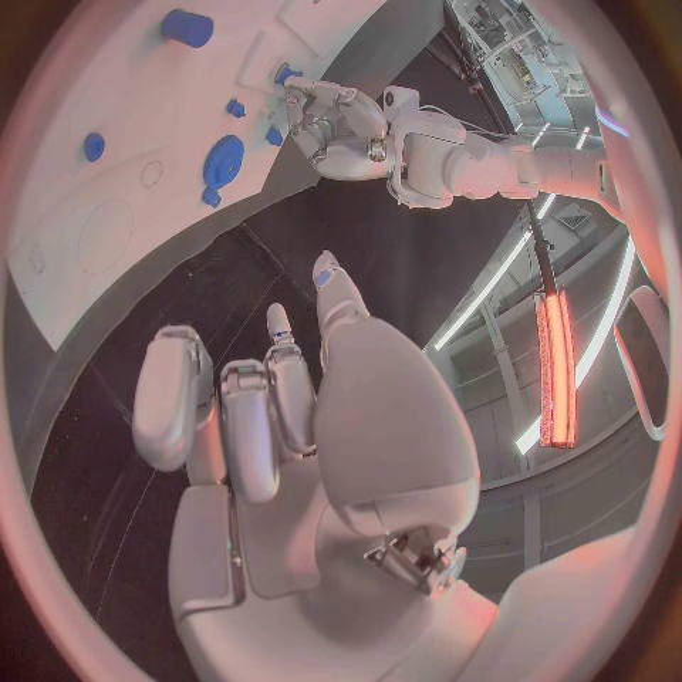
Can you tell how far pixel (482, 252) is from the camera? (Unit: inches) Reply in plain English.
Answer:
I'd say 42 in.
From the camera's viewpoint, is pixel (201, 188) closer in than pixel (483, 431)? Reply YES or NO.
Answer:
YES
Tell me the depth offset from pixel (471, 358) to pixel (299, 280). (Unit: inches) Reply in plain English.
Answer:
-68 in, approximately.
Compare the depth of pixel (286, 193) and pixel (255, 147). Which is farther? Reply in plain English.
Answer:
Pixel (286, 193) is the farther one.
